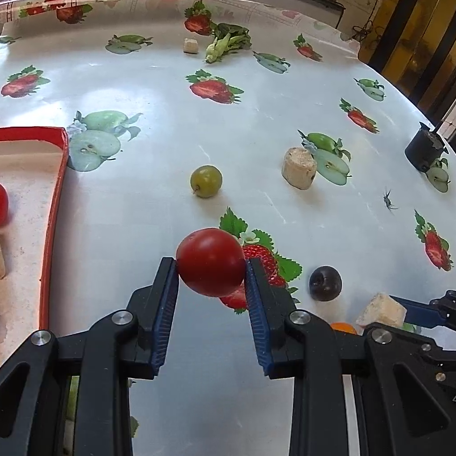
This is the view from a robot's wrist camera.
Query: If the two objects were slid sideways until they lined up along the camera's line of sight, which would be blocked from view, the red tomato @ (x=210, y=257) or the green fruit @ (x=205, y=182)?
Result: the green fruit
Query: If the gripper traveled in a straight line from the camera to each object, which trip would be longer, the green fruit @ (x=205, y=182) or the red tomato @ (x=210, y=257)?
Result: the green fruit
